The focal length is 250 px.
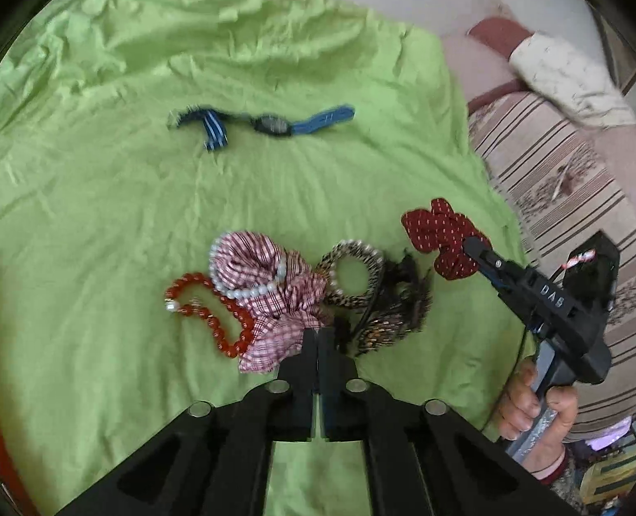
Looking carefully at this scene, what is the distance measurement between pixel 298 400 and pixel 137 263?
0.137m

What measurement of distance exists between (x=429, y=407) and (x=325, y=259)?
154 mm

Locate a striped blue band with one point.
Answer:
[214,132]

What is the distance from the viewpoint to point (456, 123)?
0.420 metres

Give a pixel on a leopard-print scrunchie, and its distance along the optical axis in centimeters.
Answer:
(353, 274), 21.5 centimeters

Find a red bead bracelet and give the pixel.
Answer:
(208, 311)

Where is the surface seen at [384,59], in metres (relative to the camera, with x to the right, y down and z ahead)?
(0.108, -0.329, 0.313)

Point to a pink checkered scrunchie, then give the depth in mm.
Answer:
(269, 257), 160 mm

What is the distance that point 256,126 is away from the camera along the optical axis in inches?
10.15

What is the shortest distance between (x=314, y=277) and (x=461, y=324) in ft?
0.584

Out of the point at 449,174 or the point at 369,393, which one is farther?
the point at 449,174

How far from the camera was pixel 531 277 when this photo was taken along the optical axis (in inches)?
5.65

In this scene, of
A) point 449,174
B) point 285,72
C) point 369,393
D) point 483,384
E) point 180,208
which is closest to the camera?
point 369,393

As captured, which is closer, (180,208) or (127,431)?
(127,431)

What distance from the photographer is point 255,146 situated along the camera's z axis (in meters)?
0.242

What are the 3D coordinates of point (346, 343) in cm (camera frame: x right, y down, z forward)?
(2.0, 6.1, 17.4)

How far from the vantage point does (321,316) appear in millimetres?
159

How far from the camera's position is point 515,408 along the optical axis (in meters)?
0.142

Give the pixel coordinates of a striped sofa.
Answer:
(547, 180)

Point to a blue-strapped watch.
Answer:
(272, 123)

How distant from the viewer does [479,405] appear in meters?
0.198

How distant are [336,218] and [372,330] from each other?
112 mm

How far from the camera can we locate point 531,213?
36.5 centimetres
